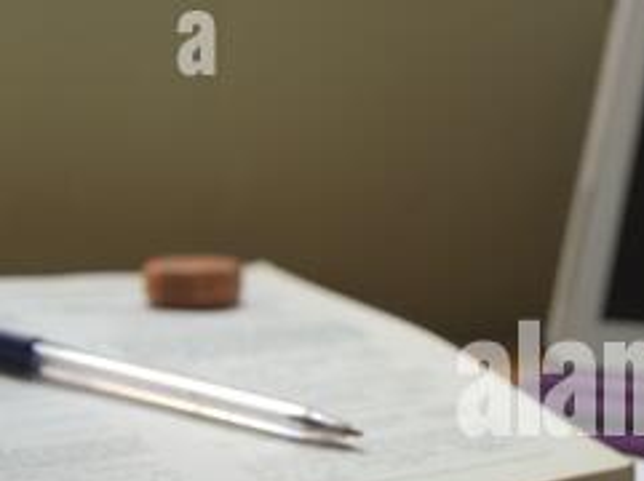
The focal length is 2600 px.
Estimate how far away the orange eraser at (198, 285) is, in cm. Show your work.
Edges: (143, 280), (242, 280)
Physical size ~ 3.3 cm
Apparent size = 242 - 143 = 99 px
Depth = focal length * physical size / apparent size = 2600 * 3.3 / 99 = 86.7 cm
